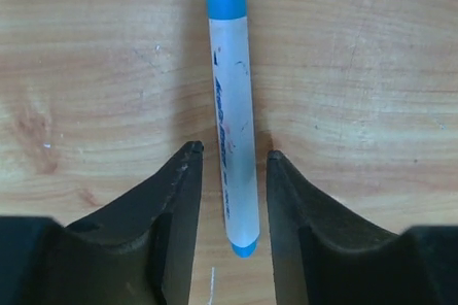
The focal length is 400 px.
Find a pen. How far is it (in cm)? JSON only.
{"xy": [231, 81], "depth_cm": 13.5}
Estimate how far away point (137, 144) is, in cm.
15.5
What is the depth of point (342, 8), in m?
0.138
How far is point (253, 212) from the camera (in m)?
0.153
